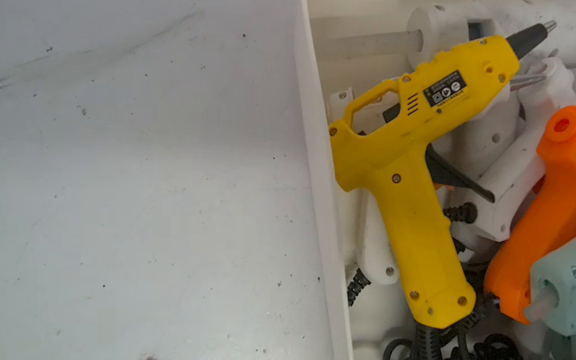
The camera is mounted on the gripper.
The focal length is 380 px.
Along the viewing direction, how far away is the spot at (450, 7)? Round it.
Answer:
20 cm
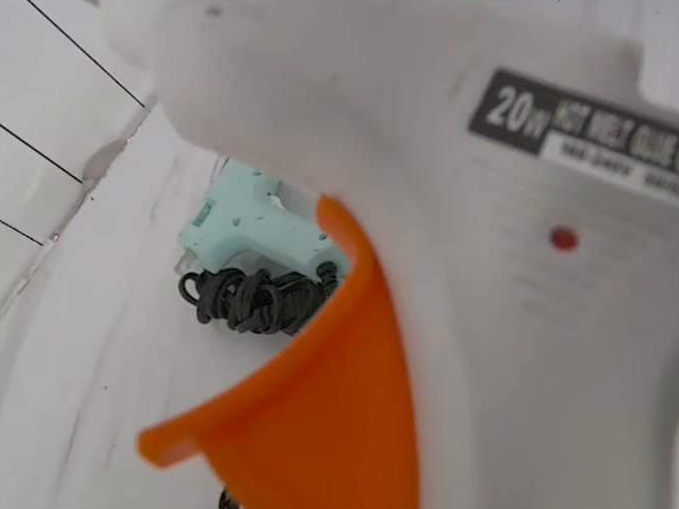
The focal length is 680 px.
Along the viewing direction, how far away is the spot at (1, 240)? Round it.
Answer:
52 cm
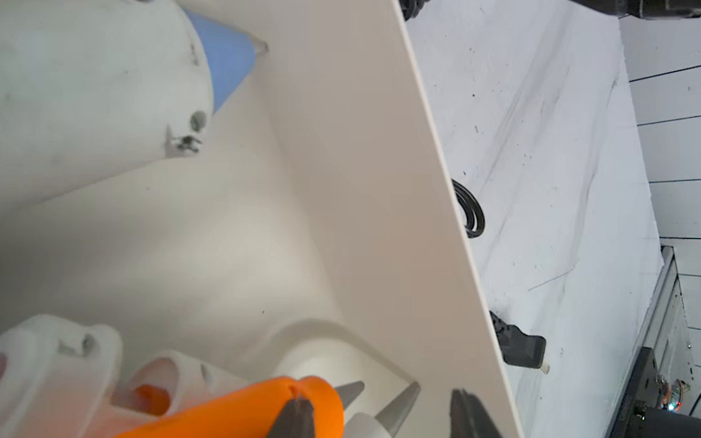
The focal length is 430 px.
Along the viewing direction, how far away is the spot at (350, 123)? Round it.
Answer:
13 cm
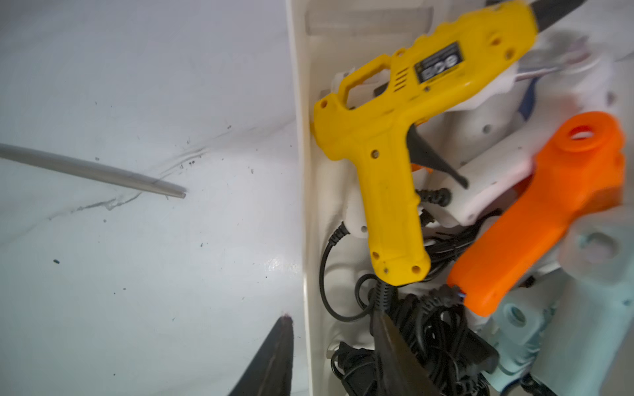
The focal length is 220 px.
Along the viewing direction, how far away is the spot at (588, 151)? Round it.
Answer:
11 cm
